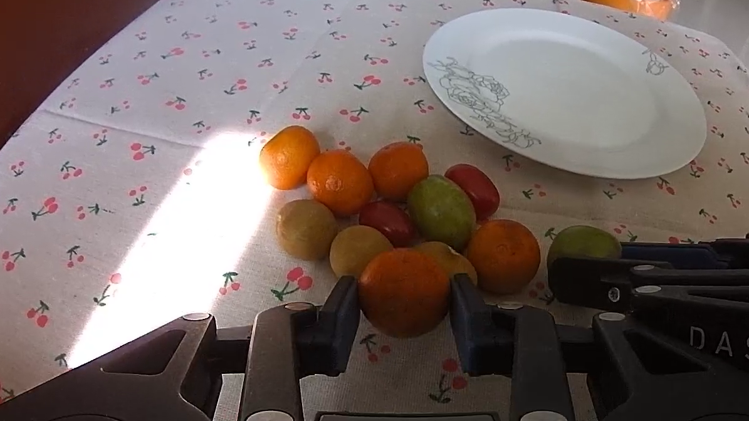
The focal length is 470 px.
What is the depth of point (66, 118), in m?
0.250
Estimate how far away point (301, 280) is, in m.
0.196
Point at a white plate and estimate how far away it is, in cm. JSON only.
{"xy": [565, 91], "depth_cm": 30.9}
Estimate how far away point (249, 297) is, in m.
0.187
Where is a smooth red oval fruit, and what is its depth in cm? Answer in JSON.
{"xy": [471, 179], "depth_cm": 22.5}
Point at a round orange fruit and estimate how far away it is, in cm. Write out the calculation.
Pixel: (339, 179)
Endpoints: (313, 159), (365, 203)
Size in the image = sqrt((365 - 313)**2 + (203 - 159)**2) = 68 px
Actual size ~ 3.1 cm
Distance = focal length * actual size / size in the image = 470 * 3.1 / 68 = 21.4 cm
